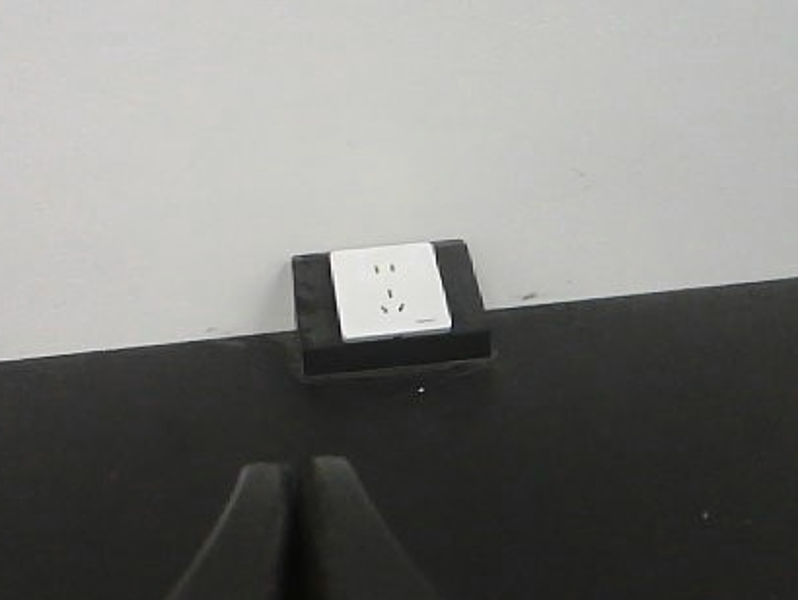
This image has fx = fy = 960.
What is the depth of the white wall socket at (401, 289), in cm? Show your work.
Real size ≈ 8.5 cm
Endpoints: (335, 296), (442, 286)
Apparent size = √((442 - 335)² + (296 - 286)²) = 107 px
Distance from the camera = focal length · real size / apparent size = 960 · 8.5 / 107 = 76.3 cm
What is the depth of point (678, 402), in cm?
65.9
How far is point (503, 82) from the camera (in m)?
0.756
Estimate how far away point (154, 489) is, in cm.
61.3
